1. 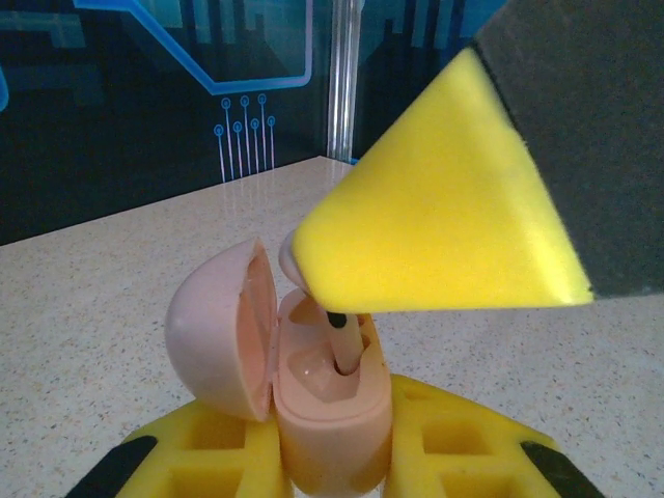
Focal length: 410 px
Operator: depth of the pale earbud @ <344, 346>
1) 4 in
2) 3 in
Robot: 2) 3 in
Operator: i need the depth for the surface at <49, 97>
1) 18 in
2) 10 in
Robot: 1) 18 in
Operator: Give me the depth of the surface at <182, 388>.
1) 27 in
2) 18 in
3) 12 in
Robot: 3) 12 in
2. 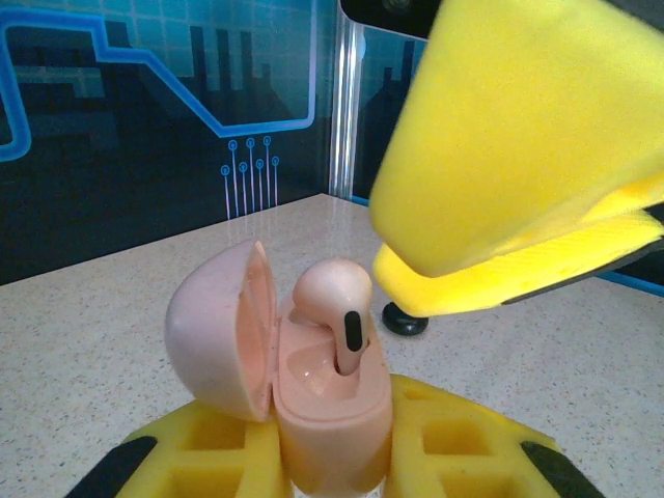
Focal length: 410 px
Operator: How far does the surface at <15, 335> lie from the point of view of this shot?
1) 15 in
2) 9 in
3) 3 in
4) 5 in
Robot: 1) 15 in
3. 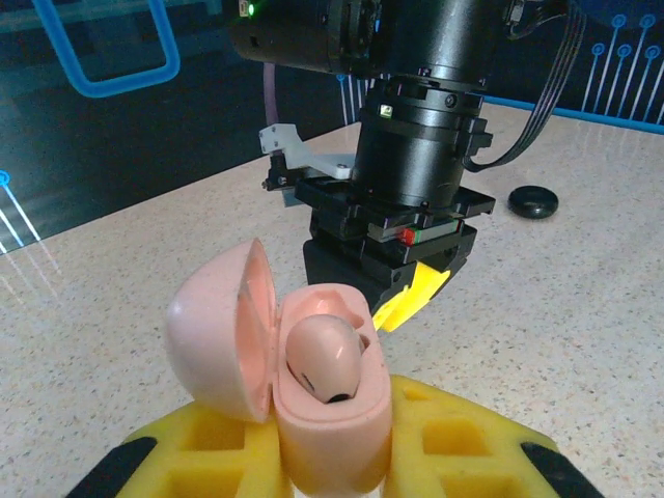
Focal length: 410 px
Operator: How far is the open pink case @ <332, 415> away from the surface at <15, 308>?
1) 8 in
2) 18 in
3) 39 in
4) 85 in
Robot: 2) 18 in
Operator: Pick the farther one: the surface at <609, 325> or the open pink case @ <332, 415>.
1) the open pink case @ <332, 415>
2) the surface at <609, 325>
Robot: 2) the surface at <609, 325>
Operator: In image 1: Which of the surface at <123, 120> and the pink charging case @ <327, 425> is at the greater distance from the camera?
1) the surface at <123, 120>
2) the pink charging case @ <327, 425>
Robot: 1) the surface at <123, 120>
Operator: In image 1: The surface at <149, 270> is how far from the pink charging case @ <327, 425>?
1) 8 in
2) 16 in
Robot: 2) 16 in
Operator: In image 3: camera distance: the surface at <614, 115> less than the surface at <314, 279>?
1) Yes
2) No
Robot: 2) No
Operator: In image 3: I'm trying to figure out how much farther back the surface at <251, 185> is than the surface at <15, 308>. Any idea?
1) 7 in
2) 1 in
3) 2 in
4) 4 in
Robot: 1) 7 in
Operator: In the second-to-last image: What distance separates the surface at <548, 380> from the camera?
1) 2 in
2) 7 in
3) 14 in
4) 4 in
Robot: 3) 14 in
